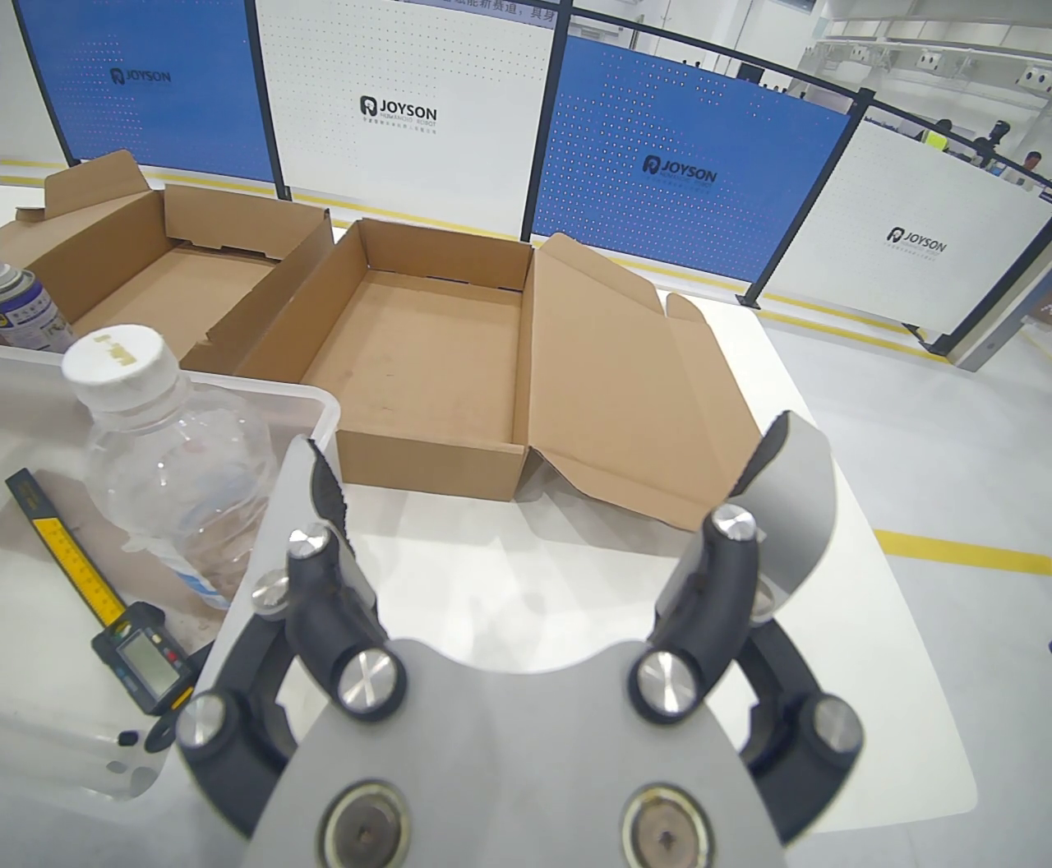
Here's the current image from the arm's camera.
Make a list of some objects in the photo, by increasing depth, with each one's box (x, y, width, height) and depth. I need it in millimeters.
clear plastic bottle: [62, 326, 215, 283]; 141 mm
open cardboard box: [0, 150, 333, 208]; 392 mm
open cardboard box: [187, 219, 572, 310]; 415 mm
white partition panel: [257, 0, 295, 237]; 1956 mm
blue partition panel: [533, 37, 314, 244]; 1994 mm
white partition panel: [768, 122, 284, 211]; 2050 mm

